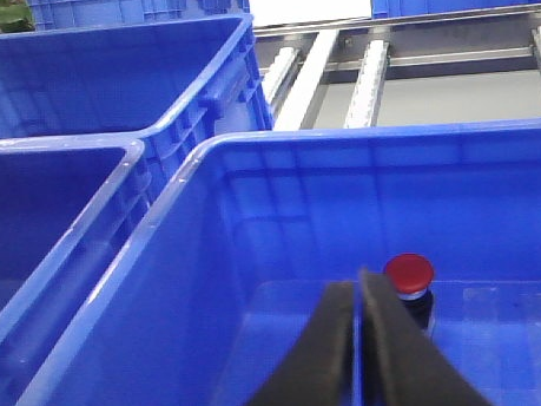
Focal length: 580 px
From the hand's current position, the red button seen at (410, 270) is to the right.
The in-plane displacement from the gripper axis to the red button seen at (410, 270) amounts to 4.5 cm to the right and 16.2 cm down.
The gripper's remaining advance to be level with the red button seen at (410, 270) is 28.8 cm.
